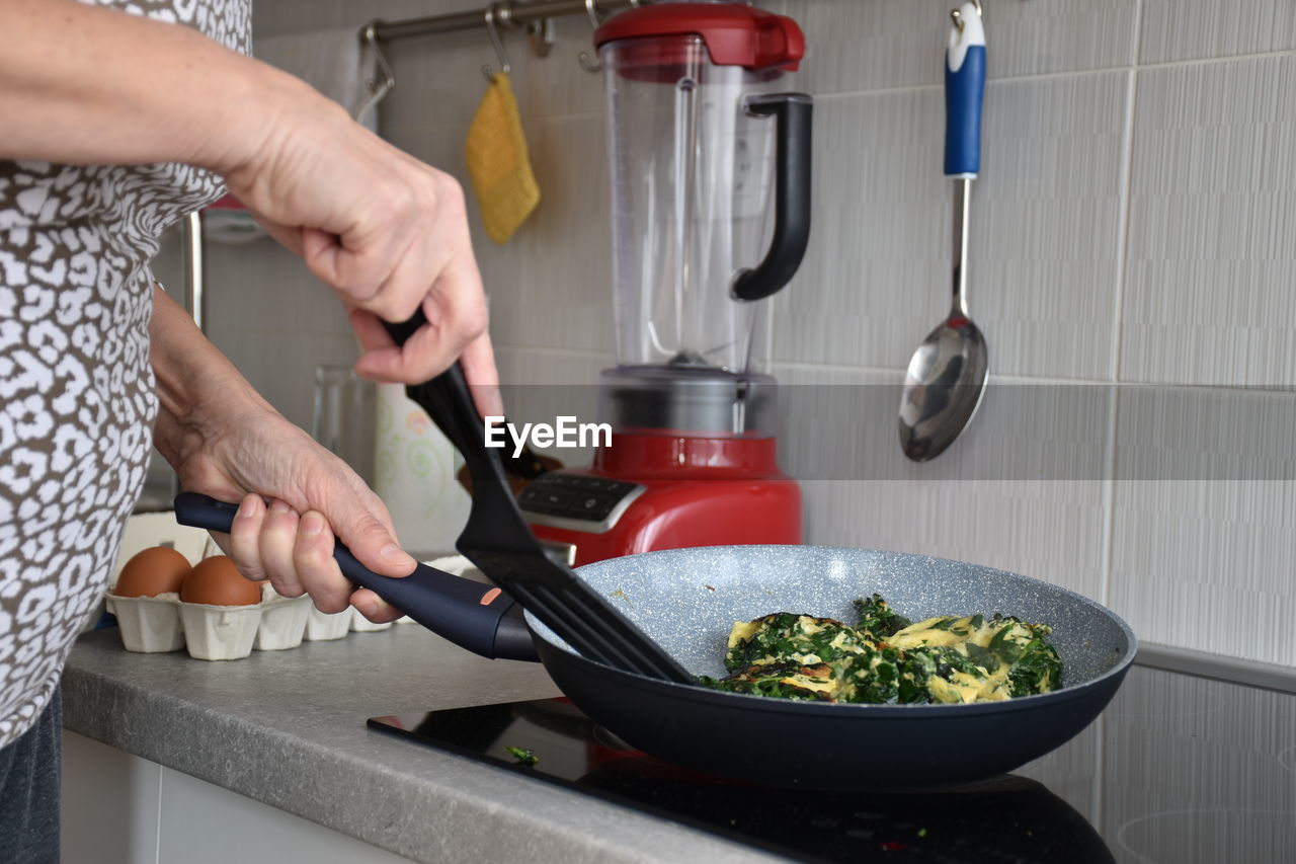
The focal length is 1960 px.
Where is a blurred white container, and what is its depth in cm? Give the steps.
Location: (416, 475)
Edges: (388, 384), (440, 553)
Size in pixels = √((440 - 388)² + (553 - 384)²) = 177 px
Physical size ≈ 13.6 cm
Depth = focal length · physical size / size in pixels = 1960 · 13.6 / 177 = 150.6 cm
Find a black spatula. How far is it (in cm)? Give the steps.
Location: (522, 548)
Edges: (388, 324), (680, 683)
Size in pixels = √((680 - 388)² + (683 - 324)²) = 463 px
Physical size ≈ 20.8 cm
Depth = focal length · physical size / size in pixels = 1960 · 20.8 / 463 = 88.1 cm
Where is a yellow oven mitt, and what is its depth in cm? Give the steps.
Location: (500, 162)
Edges: (495, 73), (507, 239)
Size in pixels = √((507 - 495)² + (239 - 73)²) = 166 px
Physical size ≈ 13.2 cm
Depth = focal length · physical size / size in pixels = 1960 · 13.2 / 166 = 155.9 cm
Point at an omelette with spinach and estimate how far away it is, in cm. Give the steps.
Location: (889, 656)
Edges: (703, 678), (1060, 659)
Size in pixels = √((1060 - 703)² + (678 - 659)²) = 358 px
Physical size ≈ 17.3 cm
Depth = focal length · physical size / size in pixels = 1960 · 17.3 / 358 = 94.7 cm
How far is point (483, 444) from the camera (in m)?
0.858
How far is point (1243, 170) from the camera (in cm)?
118.1
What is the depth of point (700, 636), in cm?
107.9
